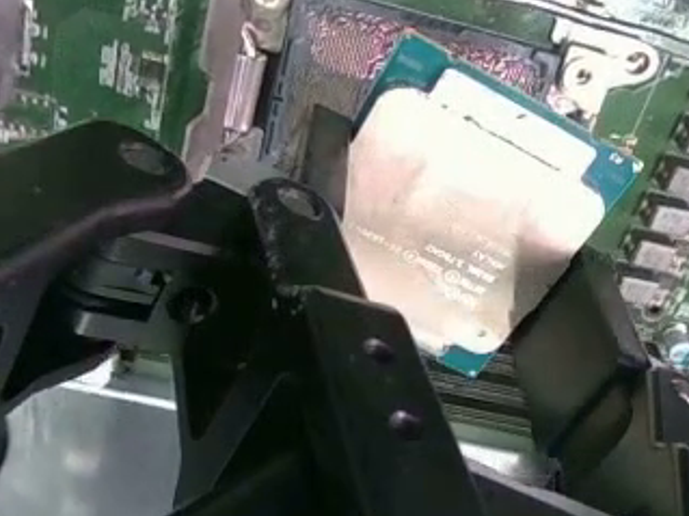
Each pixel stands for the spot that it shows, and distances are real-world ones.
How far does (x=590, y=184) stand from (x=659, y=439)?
0.05 metres

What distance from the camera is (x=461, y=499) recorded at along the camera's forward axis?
73mm

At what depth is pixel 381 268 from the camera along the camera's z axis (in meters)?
0.15

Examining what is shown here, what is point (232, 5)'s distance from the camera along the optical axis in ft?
0.57

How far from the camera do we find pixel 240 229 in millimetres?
113

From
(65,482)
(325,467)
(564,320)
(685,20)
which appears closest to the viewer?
(325,467)

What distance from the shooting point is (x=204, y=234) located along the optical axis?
10.9cm

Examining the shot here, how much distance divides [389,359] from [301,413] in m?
0.01

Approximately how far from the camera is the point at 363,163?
0.14 m

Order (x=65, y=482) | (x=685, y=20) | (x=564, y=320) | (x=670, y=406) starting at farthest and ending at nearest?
1. (x=65, y=482)
2. (x=685, y=20)
3. (x=564, y=320)
4. (x=670, y=406)

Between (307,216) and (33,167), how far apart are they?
0.03m

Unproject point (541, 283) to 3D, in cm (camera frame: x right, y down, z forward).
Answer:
(3.4, 0.5, 14.8)

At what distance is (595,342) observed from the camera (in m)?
0.13

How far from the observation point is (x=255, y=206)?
11.0cm

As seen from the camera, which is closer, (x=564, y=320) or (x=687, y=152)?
(x=564, y=320)

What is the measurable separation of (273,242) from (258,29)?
9.6 cm

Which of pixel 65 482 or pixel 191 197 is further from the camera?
pixel 65 482

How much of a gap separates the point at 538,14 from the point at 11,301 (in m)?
0.14

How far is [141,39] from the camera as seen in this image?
19.2 centimetres

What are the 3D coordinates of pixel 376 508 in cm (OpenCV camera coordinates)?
(0.3, 2.0, 6.9)

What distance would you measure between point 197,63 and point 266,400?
0.395ft

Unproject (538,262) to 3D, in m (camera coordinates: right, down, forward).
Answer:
(0.034, 0.001, 0.146)

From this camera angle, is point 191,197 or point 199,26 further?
point 199,26
